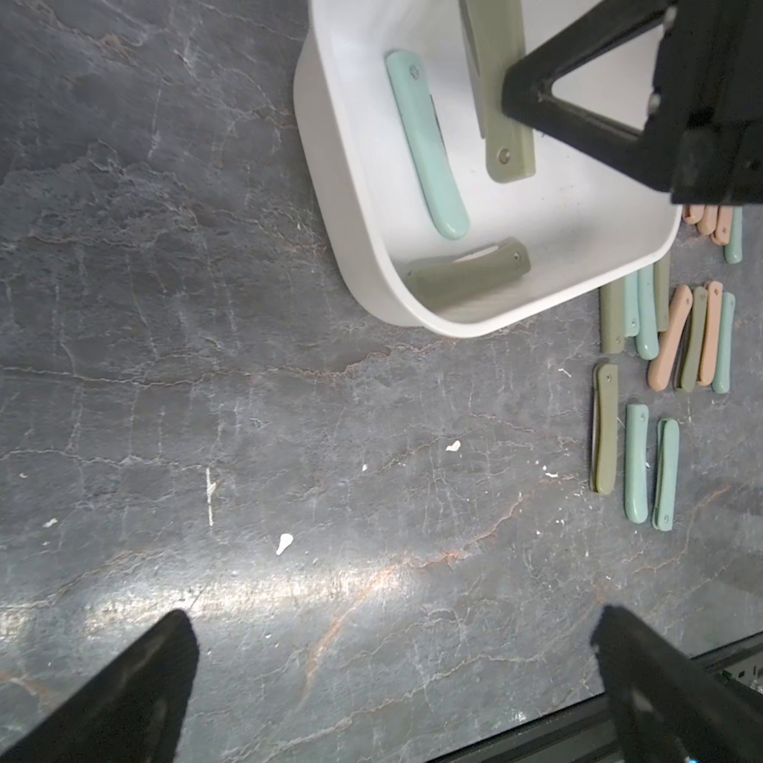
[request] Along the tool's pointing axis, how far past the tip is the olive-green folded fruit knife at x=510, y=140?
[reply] about 15.4 cm
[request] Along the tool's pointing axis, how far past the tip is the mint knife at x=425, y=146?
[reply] about 21.9 cm
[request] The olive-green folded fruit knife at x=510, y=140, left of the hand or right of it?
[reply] right
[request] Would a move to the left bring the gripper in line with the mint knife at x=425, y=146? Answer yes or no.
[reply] no
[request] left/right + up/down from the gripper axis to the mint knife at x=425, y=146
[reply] right: 1.9 cm, up: 9.2 cm
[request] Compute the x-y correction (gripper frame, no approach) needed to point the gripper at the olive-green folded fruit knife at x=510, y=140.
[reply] right: 5.2 cm, up: 9.4 cm
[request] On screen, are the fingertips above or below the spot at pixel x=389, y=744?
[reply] above
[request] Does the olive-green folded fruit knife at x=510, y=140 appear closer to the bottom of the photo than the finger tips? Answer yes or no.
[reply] no
